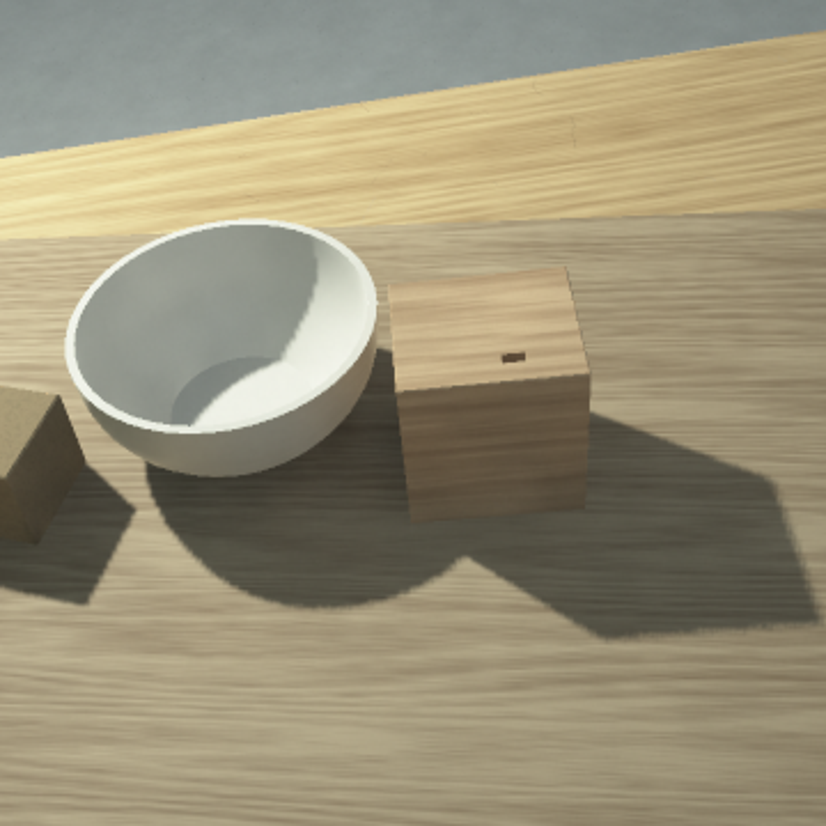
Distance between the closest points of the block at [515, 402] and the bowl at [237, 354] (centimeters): 0.6
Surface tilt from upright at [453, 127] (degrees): 90
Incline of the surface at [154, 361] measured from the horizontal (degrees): 45
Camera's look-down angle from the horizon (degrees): 46
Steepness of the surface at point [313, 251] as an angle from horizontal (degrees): 85
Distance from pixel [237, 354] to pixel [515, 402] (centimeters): 16.0
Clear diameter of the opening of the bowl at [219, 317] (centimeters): 11.8
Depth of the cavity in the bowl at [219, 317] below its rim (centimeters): 5.2
